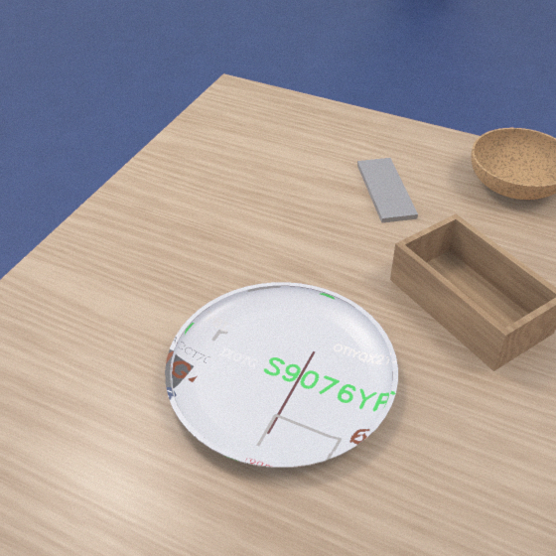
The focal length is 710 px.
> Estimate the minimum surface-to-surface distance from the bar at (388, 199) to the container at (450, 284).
Approximately 40 mm.
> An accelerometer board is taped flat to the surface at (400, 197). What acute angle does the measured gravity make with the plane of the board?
Approximately 90 deg.
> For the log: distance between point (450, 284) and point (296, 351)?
Approximately 106 mm.
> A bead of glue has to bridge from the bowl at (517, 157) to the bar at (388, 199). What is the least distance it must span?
Approximately 55 mm.
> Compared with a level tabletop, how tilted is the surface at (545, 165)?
Approximately 38 deg.
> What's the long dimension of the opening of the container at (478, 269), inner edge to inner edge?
Approximately 90 mm.
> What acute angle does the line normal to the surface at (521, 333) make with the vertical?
Approximately 90 deg.
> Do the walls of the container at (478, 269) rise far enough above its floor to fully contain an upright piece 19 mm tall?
Yes.
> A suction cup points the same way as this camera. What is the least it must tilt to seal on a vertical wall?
Approximately 44 deg.
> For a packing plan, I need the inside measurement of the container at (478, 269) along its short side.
Approximately 47 mm.
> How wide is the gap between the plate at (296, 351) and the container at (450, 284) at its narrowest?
Approximately 40 mm.
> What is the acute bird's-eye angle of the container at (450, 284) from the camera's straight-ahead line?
Approximately 34 deg.
